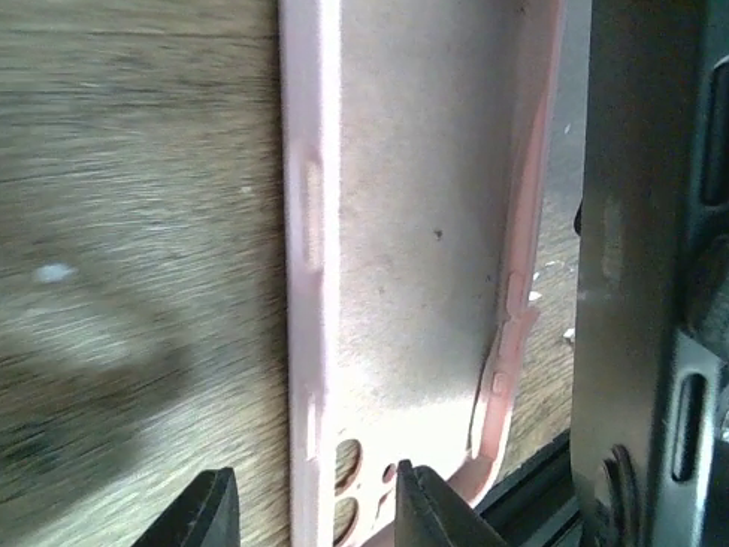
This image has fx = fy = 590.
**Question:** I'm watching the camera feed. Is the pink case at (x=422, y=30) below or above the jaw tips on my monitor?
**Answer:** The pink case at (x=422, y=30) appears above the jaw tips in the photo.

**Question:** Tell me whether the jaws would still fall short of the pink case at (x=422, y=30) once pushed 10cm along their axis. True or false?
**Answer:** false

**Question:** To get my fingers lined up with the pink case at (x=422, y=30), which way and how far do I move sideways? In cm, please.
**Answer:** Just about 2.2cm to the right.

